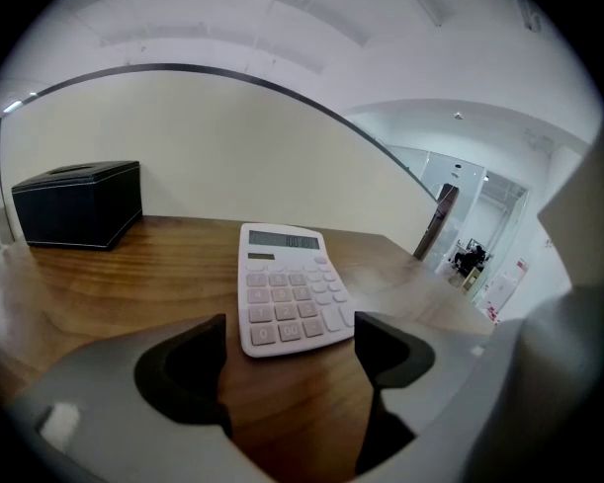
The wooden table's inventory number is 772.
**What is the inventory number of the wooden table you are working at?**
It is 772.

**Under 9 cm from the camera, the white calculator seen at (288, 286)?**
no

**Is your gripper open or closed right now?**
Your gripper is open.

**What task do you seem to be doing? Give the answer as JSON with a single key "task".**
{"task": "reaching to grasp the calculator on the table"}

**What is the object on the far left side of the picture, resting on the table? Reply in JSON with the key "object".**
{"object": "black box with light stitching along its edges"}

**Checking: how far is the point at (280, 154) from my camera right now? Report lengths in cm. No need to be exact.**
approximately 25 cm

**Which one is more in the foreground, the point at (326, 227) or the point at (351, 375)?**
the point at (351, 375)

